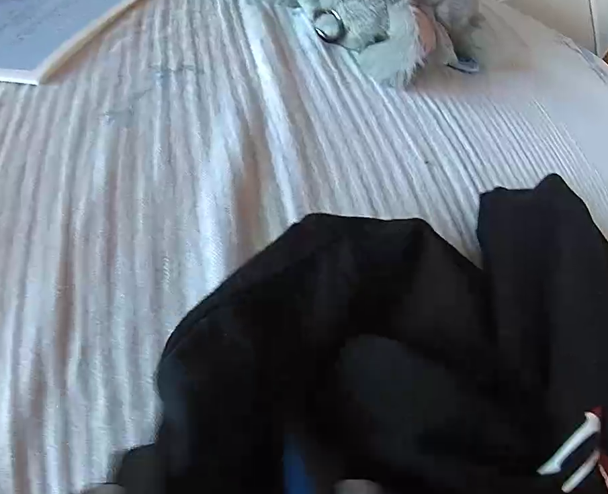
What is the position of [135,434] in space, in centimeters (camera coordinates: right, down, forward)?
(-4.9, 5.5, 10.5)

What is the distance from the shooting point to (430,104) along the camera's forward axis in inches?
9.10

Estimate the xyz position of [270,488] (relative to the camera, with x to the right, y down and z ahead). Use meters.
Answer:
(-0.007, 0.063, 0.095)

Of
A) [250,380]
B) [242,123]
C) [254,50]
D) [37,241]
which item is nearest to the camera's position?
[250,380]

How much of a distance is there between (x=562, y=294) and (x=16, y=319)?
0.203m

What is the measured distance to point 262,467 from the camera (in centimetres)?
9.8

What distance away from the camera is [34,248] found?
12.8 centimetres

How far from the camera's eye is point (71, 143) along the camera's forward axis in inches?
6.18

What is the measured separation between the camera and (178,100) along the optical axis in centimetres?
18.4

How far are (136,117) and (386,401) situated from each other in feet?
0.513

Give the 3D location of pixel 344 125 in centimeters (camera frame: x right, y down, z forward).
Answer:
(2.2, -6.0, 19.9)

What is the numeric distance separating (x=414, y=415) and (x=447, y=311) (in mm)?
41

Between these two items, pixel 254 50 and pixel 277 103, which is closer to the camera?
pixel 277 103

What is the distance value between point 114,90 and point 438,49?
191mm

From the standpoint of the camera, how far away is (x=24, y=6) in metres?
0.219

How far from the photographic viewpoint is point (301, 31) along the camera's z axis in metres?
0.243

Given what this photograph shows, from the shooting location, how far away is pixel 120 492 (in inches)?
2.69

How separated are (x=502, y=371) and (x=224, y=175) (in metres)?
0.131

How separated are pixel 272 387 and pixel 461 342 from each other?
7.1 cm

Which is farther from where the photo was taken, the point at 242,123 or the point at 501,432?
the point at 242,123

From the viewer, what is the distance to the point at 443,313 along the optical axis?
0.465 ft

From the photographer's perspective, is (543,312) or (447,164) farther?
(447,164)

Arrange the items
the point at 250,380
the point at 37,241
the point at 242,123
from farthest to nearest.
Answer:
the point at 242,123 → the point at 37,241 → the point at 250,380
